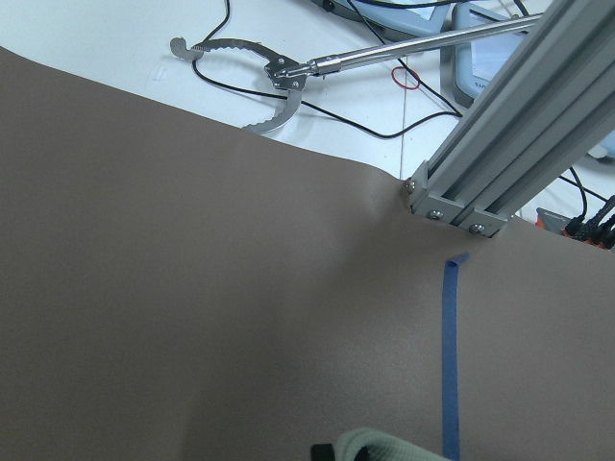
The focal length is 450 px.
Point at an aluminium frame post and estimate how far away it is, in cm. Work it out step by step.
Location: (490, 124)
Edge pixels: (488, 86), (579, 159)
Size in pixels = √((579 − 488)² + (159 − 86)²) = 117 px
Real size ≈ 6.6 cm
Depth = focal length × real size ÷ size in pixels = 450 × 6.6 ÷ 117 = 25.4 cm
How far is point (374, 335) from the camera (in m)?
0.26
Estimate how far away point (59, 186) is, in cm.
25.0
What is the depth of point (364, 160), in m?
0.48
